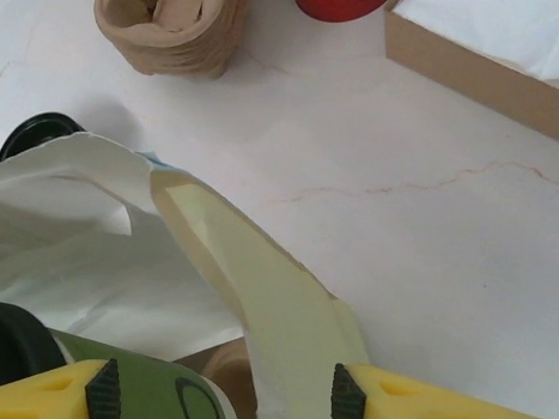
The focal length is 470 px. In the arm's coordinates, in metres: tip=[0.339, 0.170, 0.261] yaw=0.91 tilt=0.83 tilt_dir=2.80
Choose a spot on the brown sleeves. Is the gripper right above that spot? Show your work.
Brown sleeves: pixel (174, 0)
Where the gripper would land: (340, 371)
Offset right in the picture ≈ -0.110 m
Offset up in the picture ≈ 0.293 m
Picture right, in the arm's axes = (cos(yaw), sin(yaw)) = (cos(0.91), sin(0.91)) = (0.614, 0.790)
Picture up, in the arm's axes = (-sin(yaw), cos(yaw)) = (-0.790, 0.614)
Move = offset right * picture right + offset up * picture up = -0.110 * (0.614, 0.790) + 0.293 * (-0.790, 0.614) = (-0.299, 0.093) m
Target = tip + move = (0.339, 0.170) + (-0.299, 0.093) = (0.040, 0.263) m
Length of the move = sqrt((-0.299)^2 + 0.093^2) = 0.313 m
Lined up (within 0.02 m)? 0.313 >= 0.02, so no
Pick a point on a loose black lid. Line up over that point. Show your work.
Loose black lid: pixel (36, 134)
Where the gripper would land: (340, 371)
Offset right in the picture ≈ -0.242 m
Offset up in the picture ≈ 0.194 m
Picture right, in the arm's axes = (cos(yaw), sin(yaw)) = (cos(0.91), sin(0.91)) = (0.614, 0.790)
Picture up, in the arm's axes = (-sin(yaw), cos(yaw)) = (-0.790, 0.614)
Move = offset right * picture right + offset up * picture up = -0.242 * (0.614, 0.790) + 0.194 * (-0.790, 0.614) = (-0.302, -0.072) m
Target = tip + move = (0.339, 0.170) + (-0.302, -0.072) = (0.037, 0.098) m
Length of the move = sqrt((-0.302)^2 + (-0.072)^2) = 0.310 m
Lined up already (within 0.02 m)? 0.310 >= 0.02, so no
